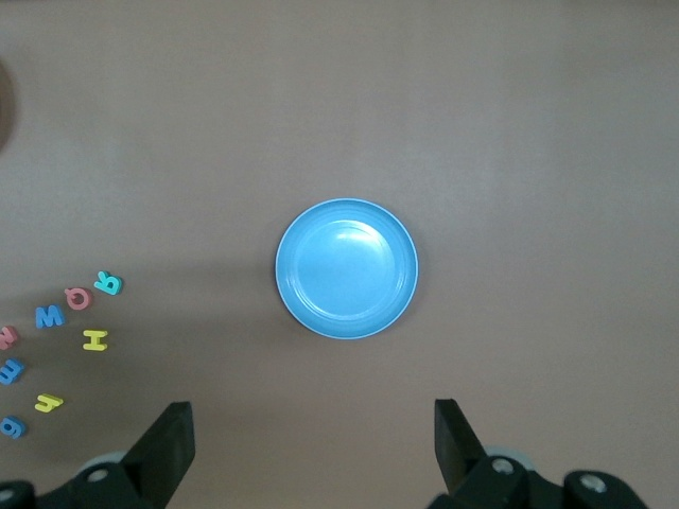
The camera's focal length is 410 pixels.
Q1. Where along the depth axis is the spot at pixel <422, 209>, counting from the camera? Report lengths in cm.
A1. around 58.6 cm

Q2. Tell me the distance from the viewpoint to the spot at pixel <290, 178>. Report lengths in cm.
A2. around 58.7 cm

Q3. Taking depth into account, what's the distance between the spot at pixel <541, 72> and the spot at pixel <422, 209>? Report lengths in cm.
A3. around 25.2 cm

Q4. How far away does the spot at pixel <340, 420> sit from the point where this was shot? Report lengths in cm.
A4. around 61.0 cm

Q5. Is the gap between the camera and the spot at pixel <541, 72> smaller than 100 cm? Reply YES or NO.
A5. YES

